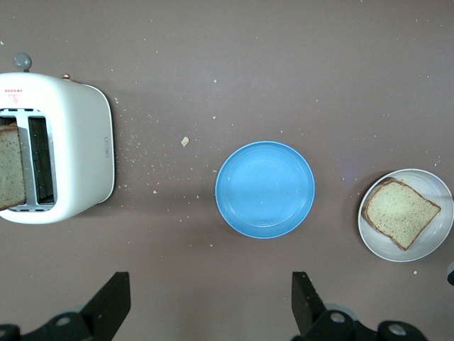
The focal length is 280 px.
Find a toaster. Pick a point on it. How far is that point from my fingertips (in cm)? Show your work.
Where the fingertips would meet: pixel (212, 277), depth ≈ 16.4 cm
Toaster: pixel (62, 116), depth ≈ 38.6 cm
Forward = object depth − fingertip depth = 38.6 − 16.4 = 22.2 cm
Right of the fingertips ≈ -22.6 cm
Down from the fingertips ≈ -14.2 cm
Distance = √(forward² + right² + down²) = √(22.2² + (-22.6)² + (-14.2)²) = 34.7 cm
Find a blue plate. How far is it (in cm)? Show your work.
Position in the image: (265, 184)
Edge pixels: (230, 225), (300, 155)
Size in the image = √((300 − 230)² + (225 − 155)²) = 99 px
True size ≈ 19.8 cm
Distance = focal length × true size ÷ size in the image = 280 × 19.8 ÷ 99 = 56.0 cm
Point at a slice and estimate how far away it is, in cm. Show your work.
Position in the image: (396, 209)
Edge pixels: (381, 232), (414, 190)
Size in the image = √((414 − 381)² + (232 − 190)²) = 53 px
True size ≈ 10.8 cm
Distance = focal length × true size ÷ size in the image = 280 × 10.8 ÷ 53 = 57.1 cm
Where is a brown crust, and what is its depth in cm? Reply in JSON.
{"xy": [388, 180], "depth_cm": 55.2}
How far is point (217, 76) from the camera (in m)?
0.533
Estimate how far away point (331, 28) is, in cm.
52.1
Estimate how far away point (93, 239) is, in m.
0.582
